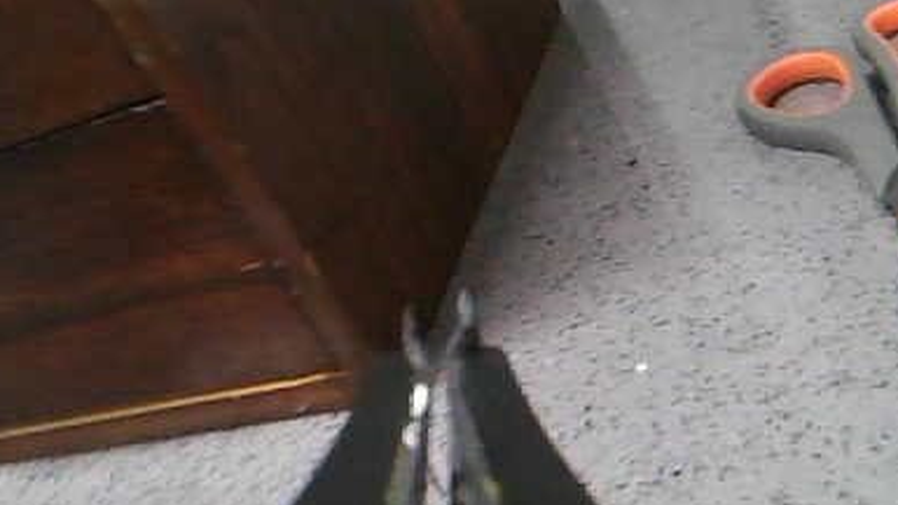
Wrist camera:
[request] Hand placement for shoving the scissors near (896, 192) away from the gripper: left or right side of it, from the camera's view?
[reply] Left.
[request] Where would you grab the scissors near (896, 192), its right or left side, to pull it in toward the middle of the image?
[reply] Left.
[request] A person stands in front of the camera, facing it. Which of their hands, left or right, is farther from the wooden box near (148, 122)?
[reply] Left.
